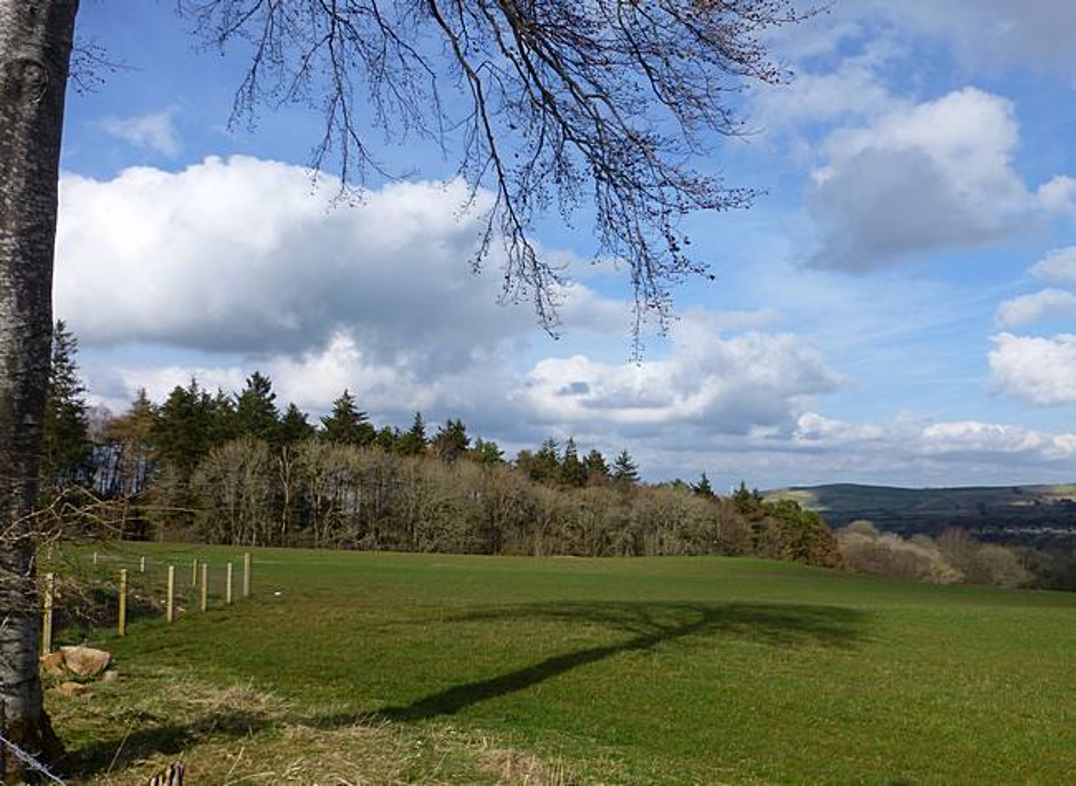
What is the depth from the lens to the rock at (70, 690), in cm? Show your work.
Opposite edges: (56, 688), (88, 690)
Actual size across the view ~ 28.2 cm
Size in the image = sqrt((88 - 56)**2 + (690 - 688)**2) = 32 px
Focal length ~ 880 px
Depth = focal length * actual size / size in the image = 880 * 28.2 / 32 = 775.5 cm
